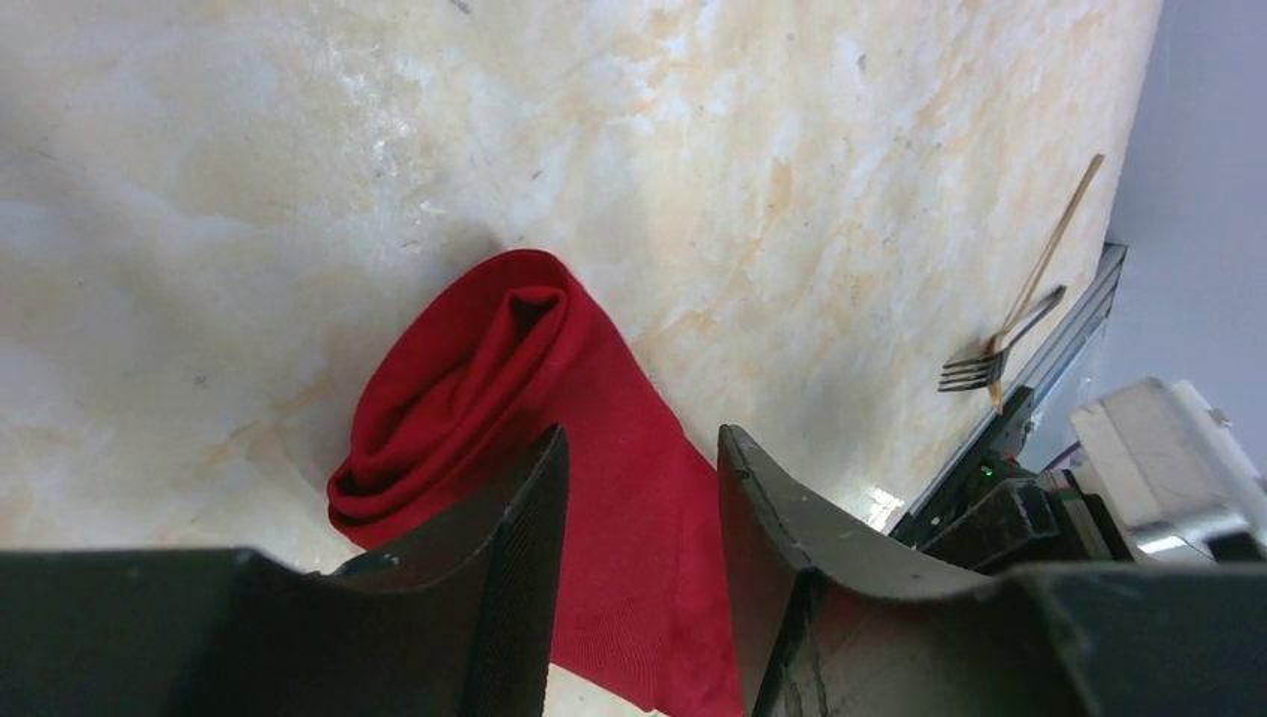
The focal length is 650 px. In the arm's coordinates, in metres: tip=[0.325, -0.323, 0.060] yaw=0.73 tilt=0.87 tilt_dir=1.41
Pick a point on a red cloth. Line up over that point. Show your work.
Red cloth: pixel (513, 362)
Spot straight below the gripper: (570, 403)
Error right in the image ≈ -0.018 m
Error up in the image ≈ 0.017 m
Image right, in the arm's axes = (cos(yaw), sin(yaw)) = (cos(0.73), sin(0.73)) = (0.745, 0.667)
Image up, in the arm's axes = (-sin(yaw), cos(yaw)) = (-0.667, 0.745)
Move = error right × image right + error up × image up = -0.018 × (0.745, 0.667) + 0.017 × (-0.667, 0.745) = (-0.025, 0.001) m
Target = tip + move = (0.325, -0.323) + (-0.025, 0.001) = (0.300, -0.322) m
Distance to move = √((-0.025)² + 0.001²) = 0.025 m
Already lined up (within 0.02 m)? 0.025 ≥ 0.02, so no
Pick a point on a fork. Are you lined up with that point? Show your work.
Fork: pixel (970, 374)
Spot straight below the gripper: (570, 403)
Error right in the image ≈ 0.315 m
Error up in the image ≈ -0.082 m, ignoring height (the point only appears above the landing spot because of the viewpoint)
Image right, in the arm's axes = (cos(yaw), sin(yaw)) = (cos(0.73), sin(0.73)) = (0.745, 0.667)
Image up, in the arm's axes = (-sin(yaw), cos(yaw)) = (-0.667, 0.745)
Move = error right × image right + error up × image up = 0.315 × (0.745, 0.667) + (-0.082) × (-0.667, 0.745) = (0.289, 0.149) m
Target = tip + move = (0.325, -0.323) + (0.289, 0.149) = (0.614, -0.174) m
Distance to move = √(0.289² + 0.149²) = 0.325 m
Lined up (within 0.02 m)? 0.325 ≥ 0.02, so no
